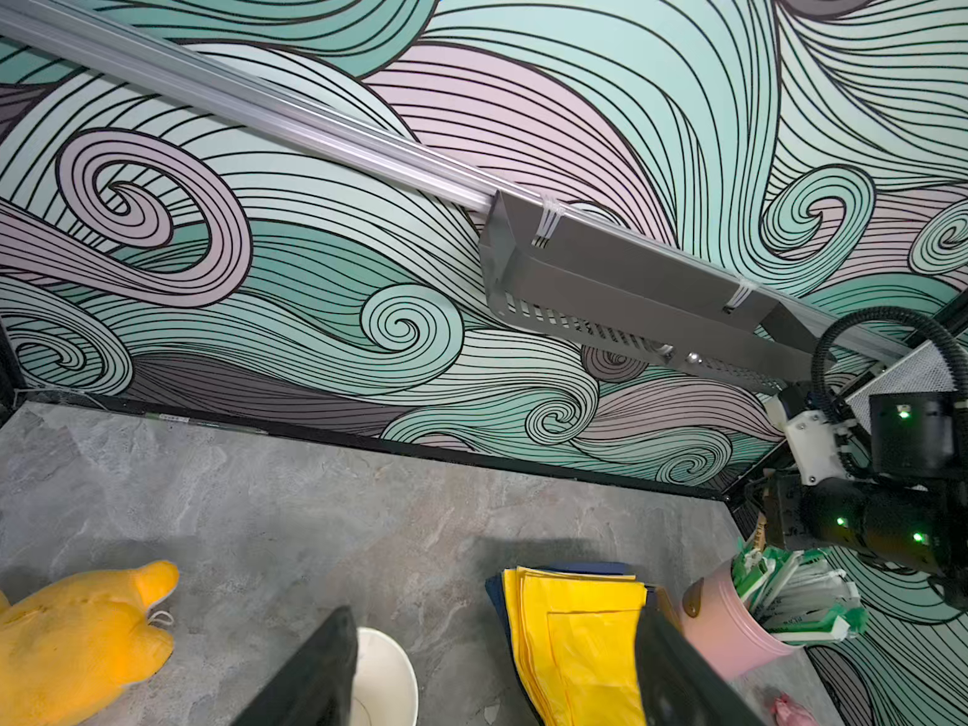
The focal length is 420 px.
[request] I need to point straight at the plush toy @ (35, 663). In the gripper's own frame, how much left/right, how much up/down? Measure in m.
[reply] 0.334 left, then 0.218 down
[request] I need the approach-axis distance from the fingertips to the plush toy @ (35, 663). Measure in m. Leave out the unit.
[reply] 0.129
